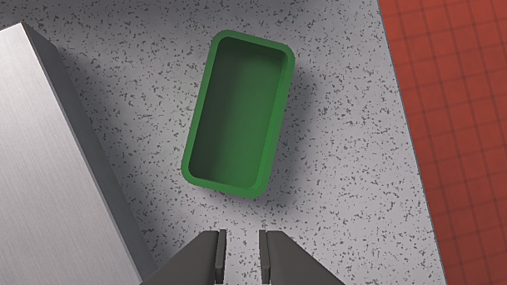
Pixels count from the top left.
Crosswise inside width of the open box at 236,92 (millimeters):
31 mm
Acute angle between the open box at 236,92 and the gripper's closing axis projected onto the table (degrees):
77°
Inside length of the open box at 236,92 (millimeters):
61 mm
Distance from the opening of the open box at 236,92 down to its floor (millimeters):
13 mm
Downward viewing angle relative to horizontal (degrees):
82°
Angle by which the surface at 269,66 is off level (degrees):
0°
